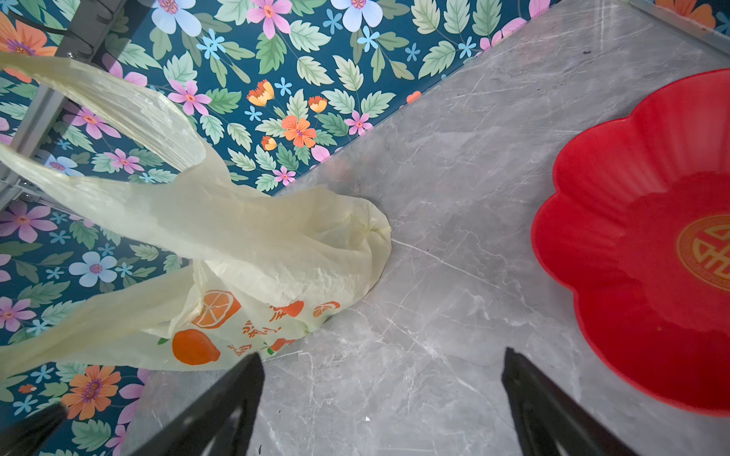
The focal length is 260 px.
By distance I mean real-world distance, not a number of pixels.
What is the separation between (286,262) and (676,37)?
48.6 cm

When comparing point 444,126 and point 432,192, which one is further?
point 444,126

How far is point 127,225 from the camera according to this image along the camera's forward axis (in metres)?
0.17

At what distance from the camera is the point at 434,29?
43.4cm

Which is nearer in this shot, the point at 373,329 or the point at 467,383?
the point at 467,383

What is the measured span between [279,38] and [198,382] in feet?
2.04

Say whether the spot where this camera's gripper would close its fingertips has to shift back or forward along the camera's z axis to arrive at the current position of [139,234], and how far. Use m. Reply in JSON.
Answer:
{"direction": "forward", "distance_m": 0.082}

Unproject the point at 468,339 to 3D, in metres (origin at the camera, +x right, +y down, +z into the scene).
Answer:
(0.098, 0.115, 0.269)

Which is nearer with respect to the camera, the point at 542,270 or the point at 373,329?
the point at 542,270

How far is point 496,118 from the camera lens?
37.8cm

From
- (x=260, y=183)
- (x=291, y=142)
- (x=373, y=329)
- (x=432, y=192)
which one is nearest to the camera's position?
(x=373, y=329)

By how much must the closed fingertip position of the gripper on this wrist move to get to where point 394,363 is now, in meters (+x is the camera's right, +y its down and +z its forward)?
(0.021, 0.105, 0.206)

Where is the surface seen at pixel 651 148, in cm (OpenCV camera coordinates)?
(24.7, -6.2, 22.9)

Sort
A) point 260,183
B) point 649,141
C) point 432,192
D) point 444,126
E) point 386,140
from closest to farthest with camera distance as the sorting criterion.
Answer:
1. point 649,141
2. point 432,192
3. point 444,126
4. point 386,140
5. point 260,183

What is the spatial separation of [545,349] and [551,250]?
0.08 metres

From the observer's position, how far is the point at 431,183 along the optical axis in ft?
1.29

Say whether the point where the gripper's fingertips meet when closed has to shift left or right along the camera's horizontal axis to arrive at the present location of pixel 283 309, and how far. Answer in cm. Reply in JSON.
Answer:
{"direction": "left", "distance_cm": 10.4}

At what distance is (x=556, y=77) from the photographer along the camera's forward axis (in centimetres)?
35.2

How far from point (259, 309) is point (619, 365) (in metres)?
0.30

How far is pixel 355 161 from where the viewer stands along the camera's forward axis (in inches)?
21.08

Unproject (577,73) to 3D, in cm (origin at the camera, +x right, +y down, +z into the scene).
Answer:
(26.5, -18.3, 33.6)

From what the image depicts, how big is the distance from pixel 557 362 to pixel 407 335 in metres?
0.15

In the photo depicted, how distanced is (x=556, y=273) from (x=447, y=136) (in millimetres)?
270

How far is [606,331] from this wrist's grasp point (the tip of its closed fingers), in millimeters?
190

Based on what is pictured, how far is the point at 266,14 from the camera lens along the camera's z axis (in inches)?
16.02

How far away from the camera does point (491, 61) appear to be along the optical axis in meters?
0.44

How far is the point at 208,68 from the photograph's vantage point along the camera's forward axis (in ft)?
1.52
